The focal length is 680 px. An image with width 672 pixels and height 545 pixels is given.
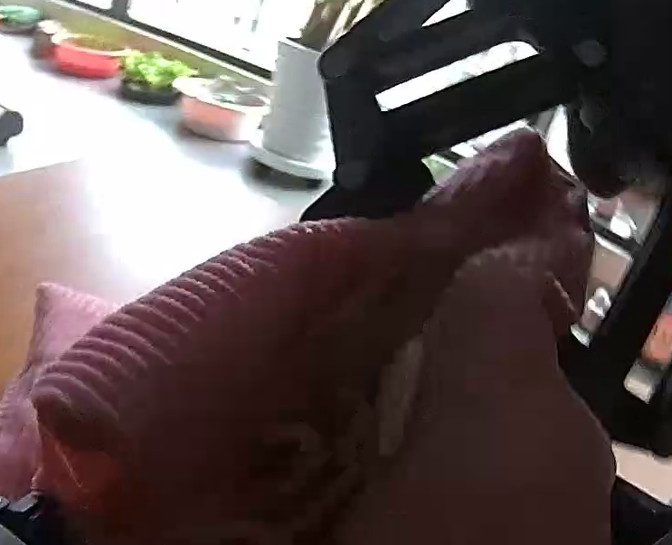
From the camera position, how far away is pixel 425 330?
0.435 ft

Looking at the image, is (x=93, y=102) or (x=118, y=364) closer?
(x=118, y=364)

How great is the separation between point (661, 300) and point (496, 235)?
0.132 ft

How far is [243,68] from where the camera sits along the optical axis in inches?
100.45

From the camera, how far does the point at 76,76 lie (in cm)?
257.6

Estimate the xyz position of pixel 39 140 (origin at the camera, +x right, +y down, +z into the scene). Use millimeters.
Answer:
(-884, -399, 1875)

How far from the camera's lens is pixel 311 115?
2.051 metres

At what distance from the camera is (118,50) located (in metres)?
2.677

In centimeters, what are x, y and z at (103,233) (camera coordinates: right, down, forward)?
(-13.5, -2.3, 38.0)

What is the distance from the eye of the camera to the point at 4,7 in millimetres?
3046

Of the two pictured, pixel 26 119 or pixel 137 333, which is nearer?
pixel 137 333

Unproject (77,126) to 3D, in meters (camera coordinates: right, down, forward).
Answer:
(-0.837, -0.476, 2.066)

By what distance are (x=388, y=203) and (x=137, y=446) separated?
8.4cm

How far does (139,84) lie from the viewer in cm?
247.5

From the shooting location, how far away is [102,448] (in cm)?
10.5

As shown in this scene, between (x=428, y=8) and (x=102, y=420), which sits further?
(x=428, y=8)

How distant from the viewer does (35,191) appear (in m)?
0.401

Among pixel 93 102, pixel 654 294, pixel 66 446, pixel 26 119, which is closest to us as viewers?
pixel 66 446

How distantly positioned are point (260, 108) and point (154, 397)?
2.300 meters

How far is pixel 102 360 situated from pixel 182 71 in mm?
2611

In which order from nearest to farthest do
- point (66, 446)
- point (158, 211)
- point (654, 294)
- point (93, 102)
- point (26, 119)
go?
point (66, 446), point (654, 294), point (158, 211), point (26, 119), point (93, 102)

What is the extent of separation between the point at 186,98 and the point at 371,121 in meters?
2.280

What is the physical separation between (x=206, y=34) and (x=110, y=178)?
8.115 feet
